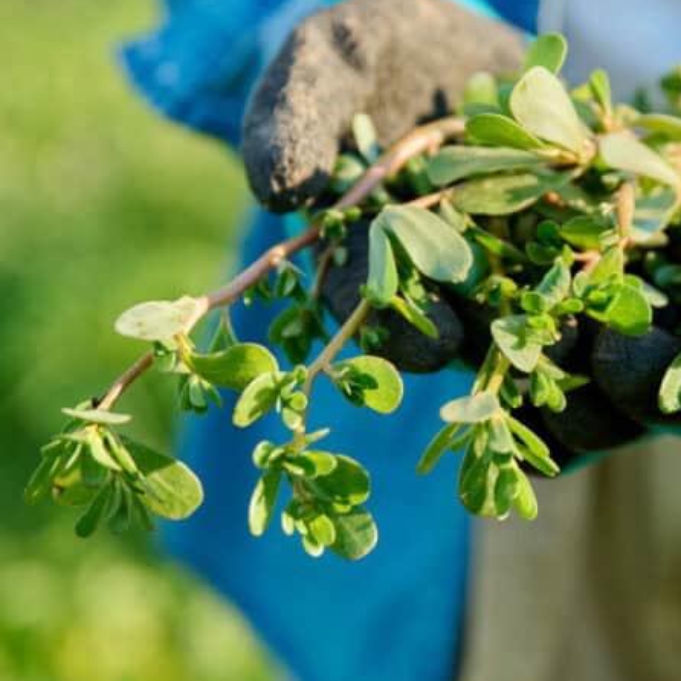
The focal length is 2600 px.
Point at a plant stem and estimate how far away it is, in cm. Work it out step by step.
Pixel: (298, 240)
Edge pixels: (98, 400), (457, 118)
Apparent span = √((457 - 98)² + (400 - 118)²) = 457 px
Actual span ≈ 14.6 cm
Distance from the camera = focal length · actual span / apparent span = 2600 · 14.6 / 457 = 83.1 cm
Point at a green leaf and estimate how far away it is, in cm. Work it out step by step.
Pixel: (478, 162)
Edge pixels: (429, 167), (542, 156)
Apparent span = √((542 - 429)² + (167 - 156)²) = 114 px
Actual span ≈ 3.5 cm
Distance from the camera = focal length · actual span / apparent span = 2600 · 3.5 / 114 = 79.8 cm
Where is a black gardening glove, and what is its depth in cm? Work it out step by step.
Pixel: (397, 96)
Edge pixels: (307, 19), (597, 449)
Apparent span = √((597 - 307)² + (449 - 19)²) = 519 px
Actual span ≈ 17.6 cm
Distance from the camera = focal length · actual span / apparent span = 2600 · 17.6 / 519 = 88.2 cm
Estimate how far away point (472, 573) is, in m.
1.092
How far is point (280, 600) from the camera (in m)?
1.147
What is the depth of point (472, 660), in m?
1.087
